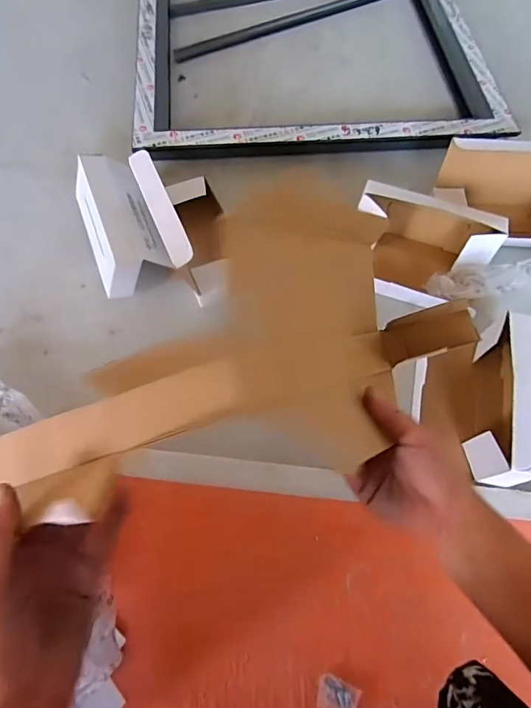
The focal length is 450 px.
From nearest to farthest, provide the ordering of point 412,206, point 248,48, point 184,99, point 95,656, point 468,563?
point 468,563
point 95,656
point 412,206
point 184,99
point 248,48

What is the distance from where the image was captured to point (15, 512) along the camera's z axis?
0.933 ft

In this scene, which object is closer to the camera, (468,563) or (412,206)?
(468,563)

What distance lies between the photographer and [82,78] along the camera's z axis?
2.895 ft

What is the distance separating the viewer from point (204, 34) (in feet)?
3.249

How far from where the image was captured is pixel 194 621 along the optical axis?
53.6 cm

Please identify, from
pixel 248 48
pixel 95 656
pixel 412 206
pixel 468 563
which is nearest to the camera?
pixel 468 563

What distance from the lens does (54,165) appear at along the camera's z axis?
791mm

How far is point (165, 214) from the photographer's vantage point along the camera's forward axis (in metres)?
0.603

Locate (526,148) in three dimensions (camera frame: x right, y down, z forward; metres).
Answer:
(0.417, -0.329, 0.707)

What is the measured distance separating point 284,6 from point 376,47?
284 millimetres

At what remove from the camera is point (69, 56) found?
89.7 centimetres

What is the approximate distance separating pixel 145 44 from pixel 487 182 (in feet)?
2.353

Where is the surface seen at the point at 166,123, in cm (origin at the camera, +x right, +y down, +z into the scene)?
(-18.7, -43.7, 81.2)

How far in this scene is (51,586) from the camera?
29.3 centimetres

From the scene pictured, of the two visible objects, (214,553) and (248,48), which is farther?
(248,48)

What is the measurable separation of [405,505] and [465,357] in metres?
0.392

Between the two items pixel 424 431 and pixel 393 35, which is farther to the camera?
pixel 393 35

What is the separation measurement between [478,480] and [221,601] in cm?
35.8

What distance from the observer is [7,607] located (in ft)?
0.864

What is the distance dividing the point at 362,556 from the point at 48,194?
2.485ft

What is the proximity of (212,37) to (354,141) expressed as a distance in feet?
1.598

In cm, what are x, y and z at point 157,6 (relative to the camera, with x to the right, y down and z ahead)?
(-23.5, -75.5, 91.2)
